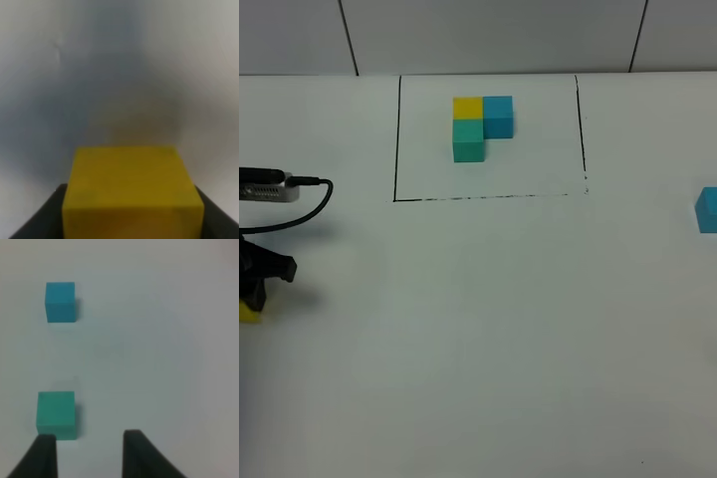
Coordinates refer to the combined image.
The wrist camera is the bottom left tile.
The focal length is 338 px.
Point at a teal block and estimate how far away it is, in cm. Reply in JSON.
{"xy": [55, 415], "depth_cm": 35.2}
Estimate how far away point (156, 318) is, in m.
0.49
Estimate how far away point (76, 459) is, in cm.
36.2
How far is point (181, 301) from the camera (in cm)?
50.8
